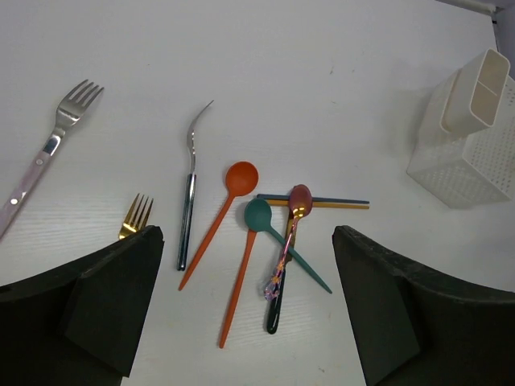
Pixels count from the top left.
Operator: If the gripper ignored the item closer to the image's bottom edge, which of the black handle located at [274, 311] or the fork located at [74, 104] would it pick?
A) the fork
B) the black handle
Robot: A) the fork
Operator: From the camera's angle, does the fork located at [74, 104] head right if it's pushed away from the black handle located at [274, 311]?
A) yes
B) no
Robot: B) no
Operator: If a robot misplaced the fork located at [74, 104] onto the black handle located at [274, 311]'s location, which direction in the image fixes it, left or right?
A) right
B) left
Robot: B) left
